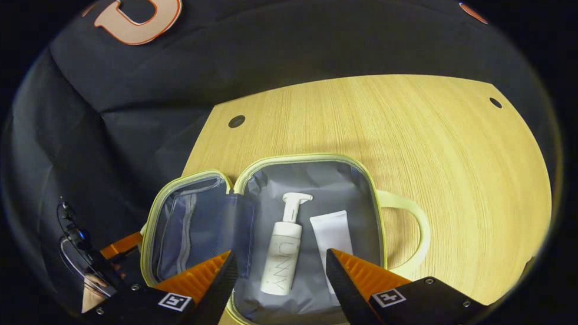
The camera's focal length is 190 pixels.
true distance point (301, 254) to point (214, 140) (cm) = 41.6
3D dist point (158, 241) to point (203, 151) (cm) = 30.9
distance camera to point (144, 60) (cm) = 28.6
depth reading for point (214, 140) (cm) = 51.1
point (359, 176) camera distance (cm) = 27.0
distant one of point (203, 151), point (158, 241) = point (203, 151)
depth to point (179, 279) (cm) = 8.3
